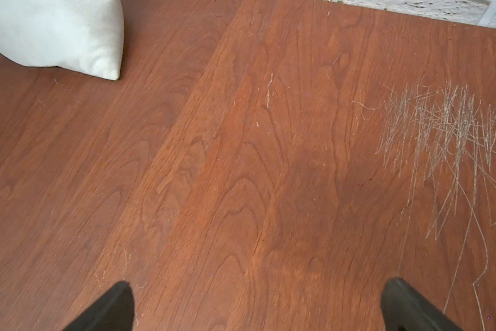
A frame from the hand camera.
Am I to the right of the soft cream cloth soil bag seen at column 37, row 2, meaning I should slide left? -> Yes
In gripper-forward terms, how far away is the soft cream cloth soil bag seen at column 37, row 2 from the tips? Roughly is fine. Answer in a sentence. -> The axial distance from the jaws to the soft cream cloth soil bag seen at column 37, row 2 is 0.31 m.
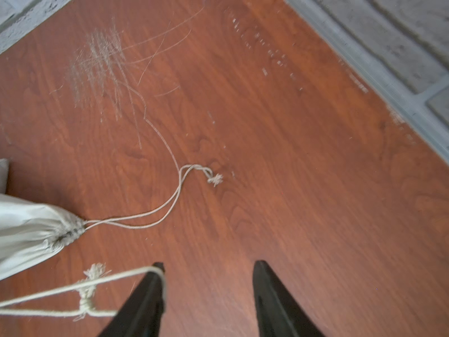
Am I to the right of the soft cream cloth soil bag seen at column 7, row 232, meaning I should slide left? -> Yes
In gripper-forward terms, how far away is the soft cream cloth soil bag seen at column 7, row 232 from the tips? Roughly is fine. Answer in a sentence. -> The axial distance from the jaws to the soft cream cloth soil bag seen at column 7, row 232 is 0.11 m.
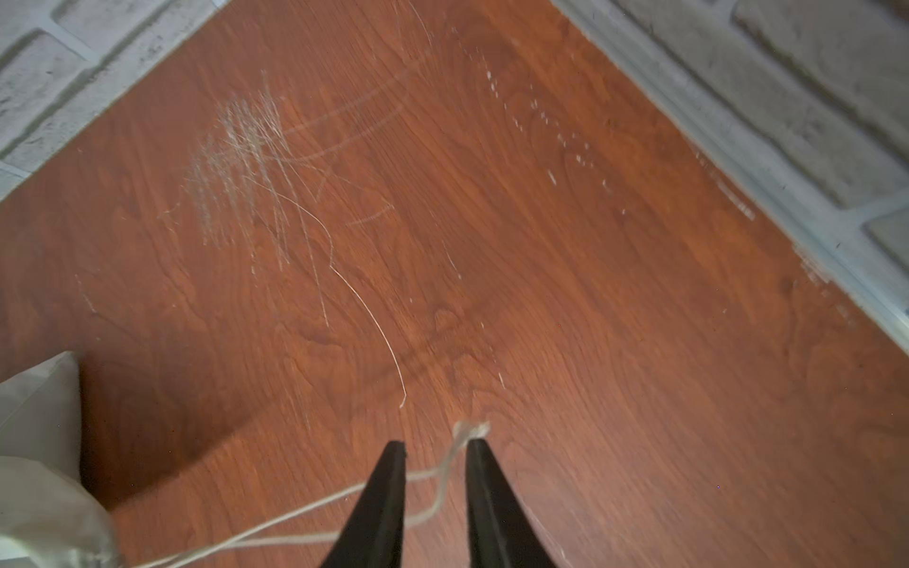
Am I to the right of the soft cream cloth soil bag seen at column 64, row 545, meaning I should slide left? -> Yes
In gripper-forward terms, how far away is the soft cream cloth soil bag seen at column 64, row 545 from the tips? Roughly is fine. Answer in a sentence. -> The axial distance from the jaws to the soft cream cloth soil bag seen at column 64, row 545 is 0.05 m.
